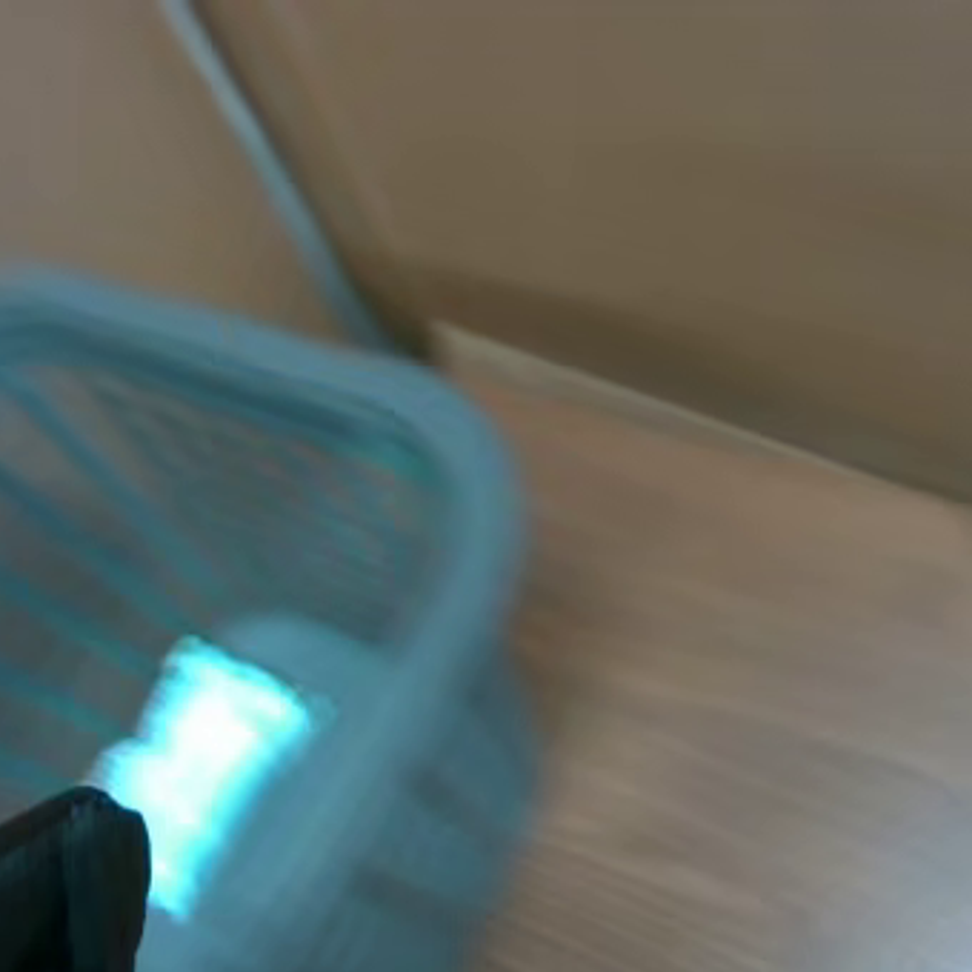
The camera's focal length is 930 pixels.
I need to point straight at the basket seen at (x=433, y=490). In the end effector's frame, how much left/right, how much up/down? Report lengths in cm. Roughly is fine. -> left: 6 cm / down: 8 cm
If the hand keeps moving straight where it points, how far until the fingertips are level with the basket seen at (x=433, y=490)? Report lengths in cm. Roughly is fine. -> around 25 cm
